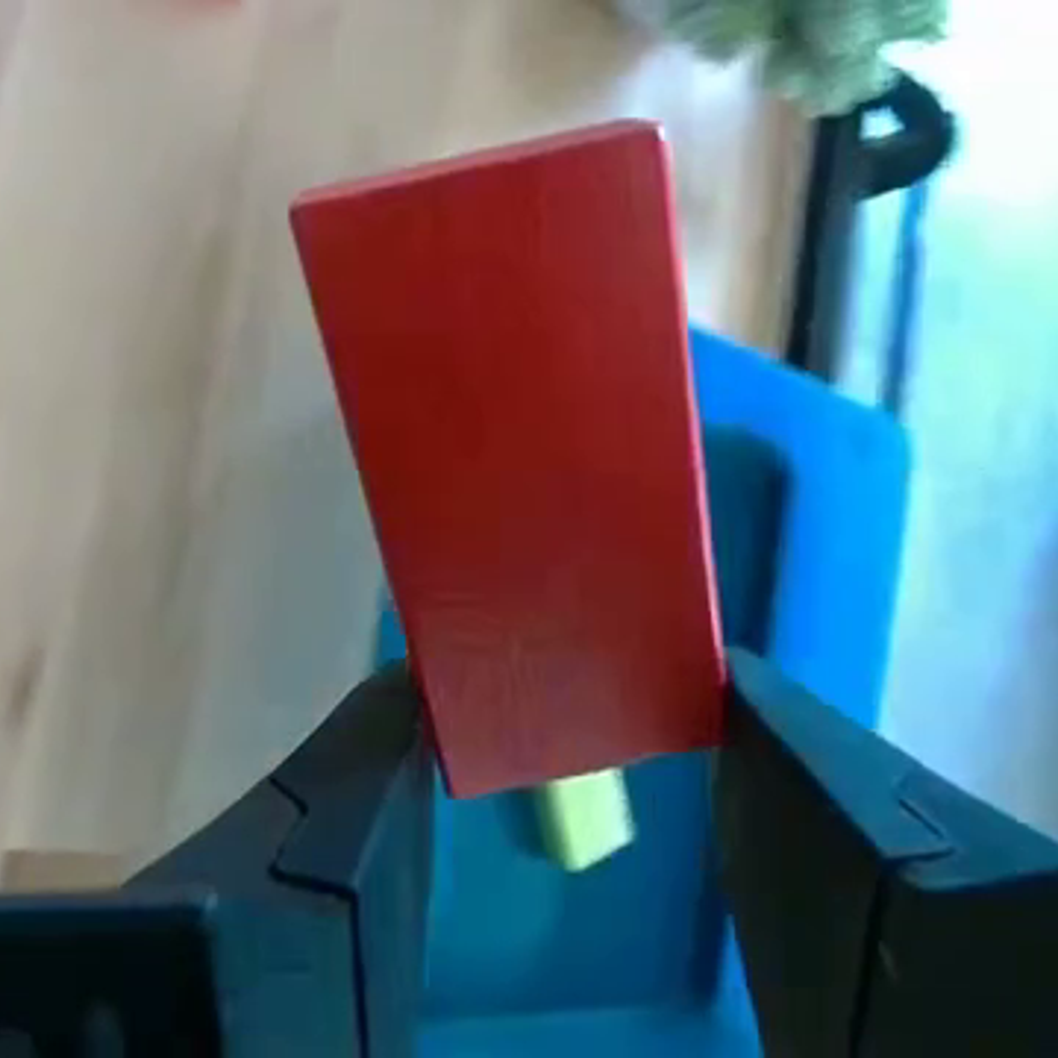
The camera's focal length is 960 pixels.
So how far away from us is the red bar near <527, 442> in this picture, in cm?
8.7 centimeters.
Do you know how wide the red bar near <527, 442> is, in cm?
3.1 centimeters.
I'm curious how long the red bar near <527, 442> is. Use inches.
2.4 inches.
